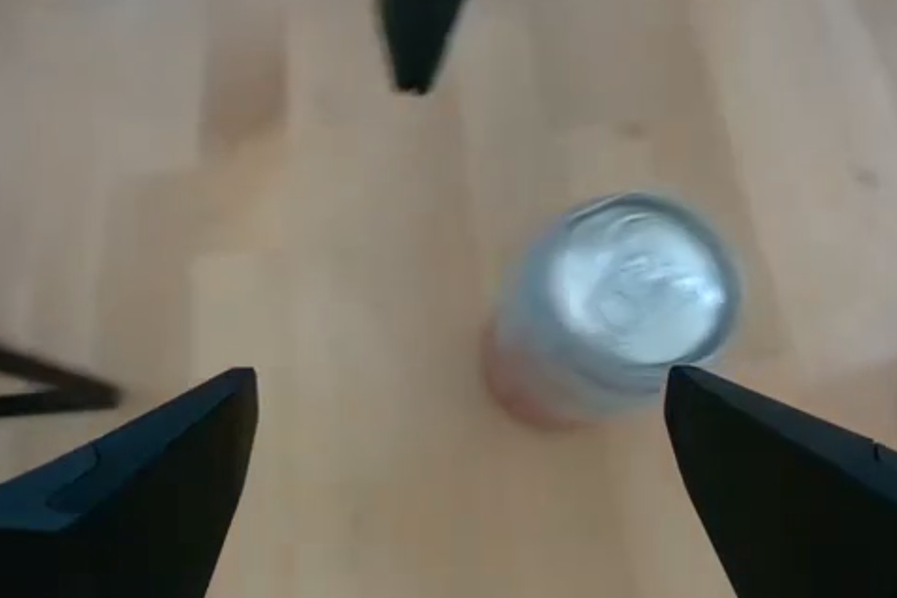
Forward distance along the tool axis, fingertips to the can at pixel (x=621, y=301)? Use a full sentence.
Projected onto the approach axis, the distance from the fingertips to the can at pixel (x=621, y=301) comes to 5.6 cm.
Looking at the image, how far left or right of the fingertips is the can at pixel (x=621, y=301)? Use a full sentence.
The left/right displacement of the can at pixel (x=621, y=301) relative to the tool tip is 5.0 cm to the right.
